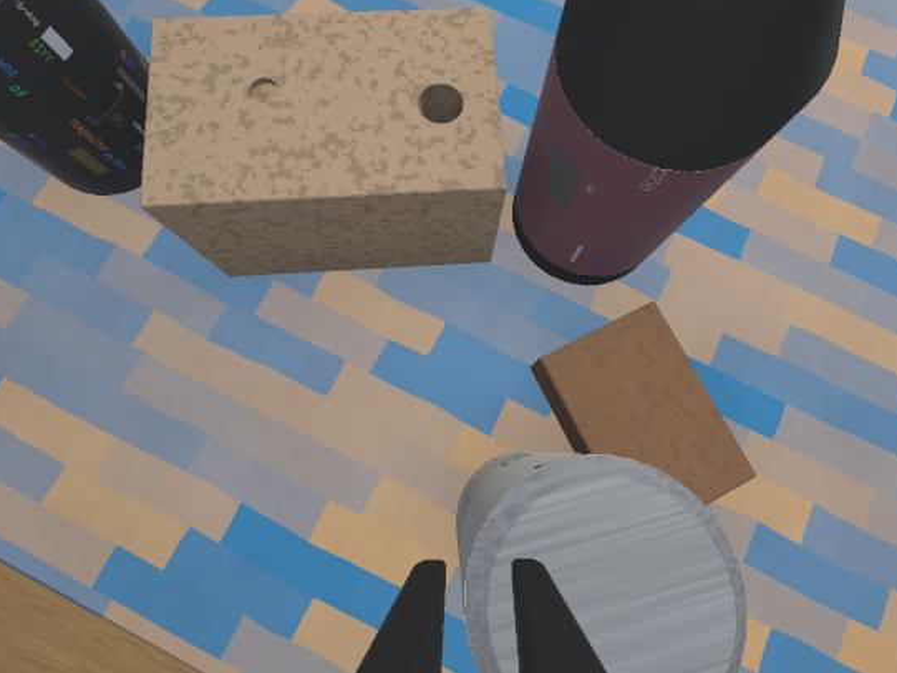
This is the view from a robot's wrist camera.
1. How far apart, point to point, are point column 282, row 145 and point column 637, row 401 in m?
0.153
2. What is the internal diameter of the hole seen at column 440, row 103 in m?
0.015
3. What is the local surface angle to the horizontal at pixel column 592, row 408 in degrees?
0
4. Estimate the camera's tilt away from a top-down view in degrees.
10
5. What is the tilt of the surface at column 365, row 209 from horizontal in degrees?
90
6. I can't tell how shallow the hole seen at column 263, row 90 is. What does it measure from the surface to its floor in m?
0.003
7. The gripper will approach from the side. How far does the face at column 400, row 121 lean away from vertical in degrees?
90
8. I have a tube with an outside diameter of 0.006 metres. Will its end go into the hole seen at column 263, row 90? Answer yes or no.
yes
